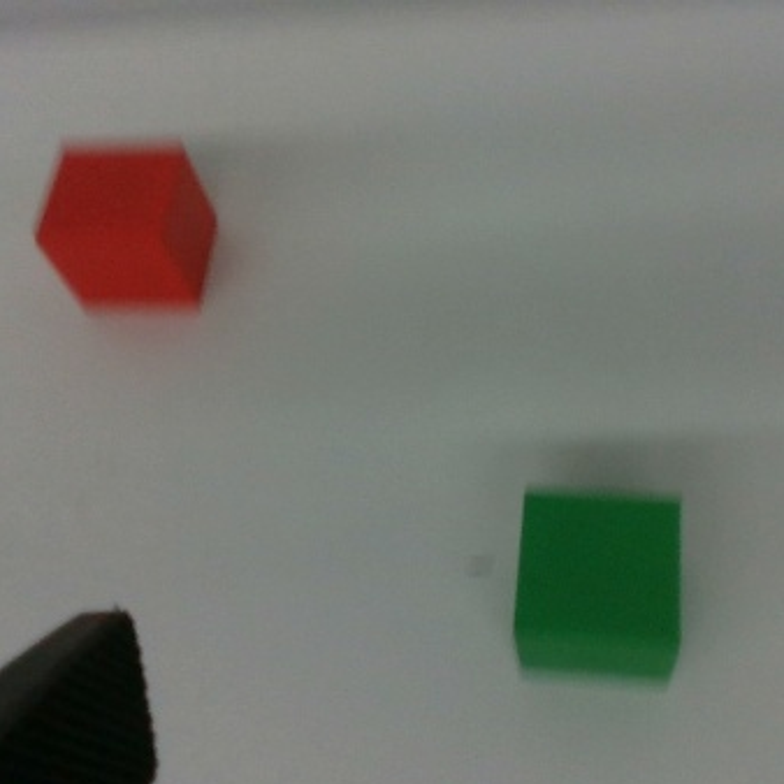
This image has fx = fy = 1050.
Operator: In which direction, leftward or rightward from the camera, would a sideways sweep of the green cube at 599,578 bring it into contact with the red cube at 126,226?
Robot: leftward
Operator: In the camera image, which way does the gripper travel when it goes straight from the red cube at 126,226 over to the green cube at 599,578: right or left?
Robot: right
